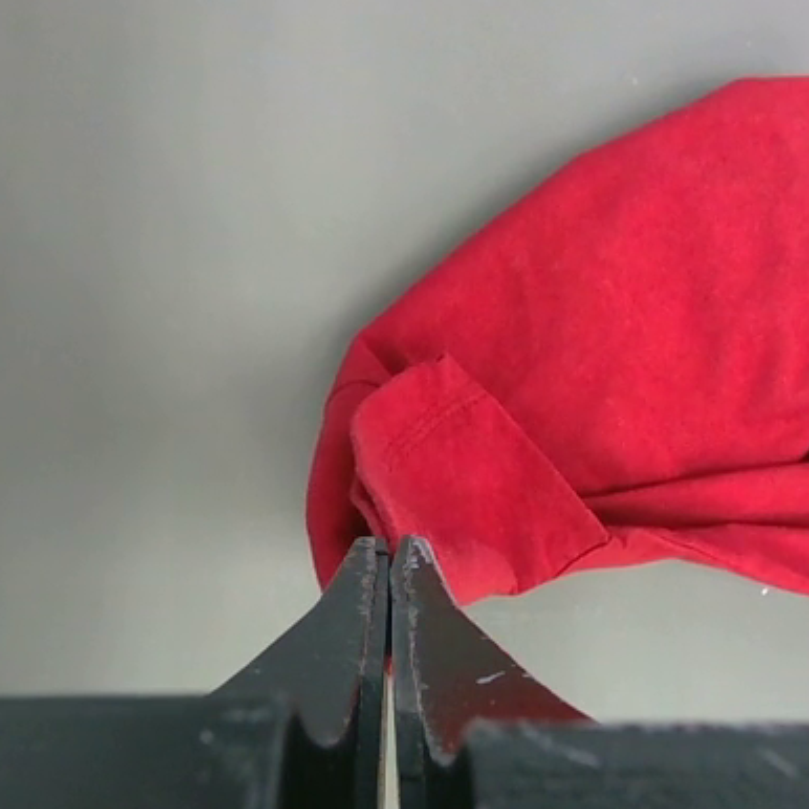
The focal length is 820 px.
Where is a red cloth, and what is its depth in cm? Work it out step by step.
Position in the image: (713, 351)
Edge pixels: (680, 557), (744, 82)
Span in the image = √((744 - 680)² + (557 - 82)²) = 479 px
True span ≈ 21.5 cm
Distance from the camera = focal length × true span / span in the image = 820 × 21.5 / 479 = 36.8 cm
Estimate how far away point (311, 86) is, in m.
0.325
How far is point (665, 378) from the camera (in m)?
0.363
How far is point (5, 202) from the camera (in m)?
0.286
